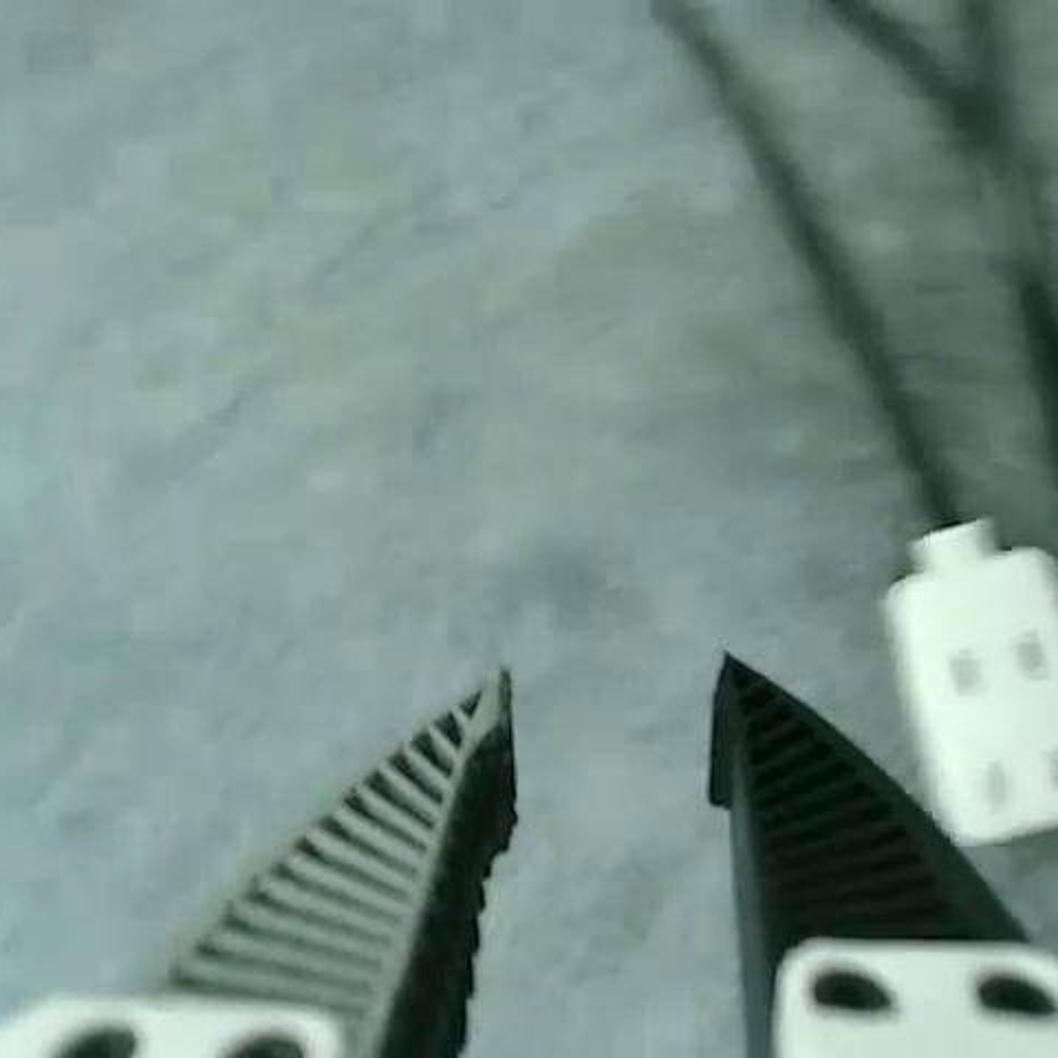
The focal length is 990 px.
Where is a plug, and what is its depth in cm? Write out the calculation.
Position in the image: (1003, 706)
Opposite edges: (953, 527), (1037, 830)
Apparent span = sqrt((1037 - 953)^2 + (830 - 527)^2) = 314 px
Actual span ≈ 6.0 cm
Distance = focal length * actual span / apparent span = 990 * 6.0 / 314 = 18.9 cm
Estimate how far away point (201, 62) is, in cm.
23.5
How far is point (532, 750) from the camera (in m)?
0.224
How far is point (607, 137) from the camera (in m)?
0.222
